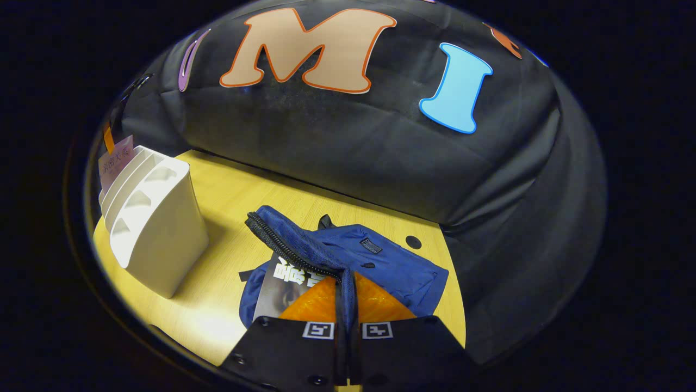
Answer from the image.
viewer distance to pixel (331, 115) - 35.2 cm
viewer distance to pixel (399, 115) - 34.2 cm
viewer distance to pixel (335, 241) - 37.3 cm
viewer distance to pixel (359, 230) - 41.3 cm
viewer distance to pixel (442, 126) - 33.9 cm
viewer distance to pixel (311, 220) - 42.7 cm
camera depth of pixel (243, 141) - 40.8 cm
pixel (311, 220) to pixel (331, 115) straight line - 29.0 cm
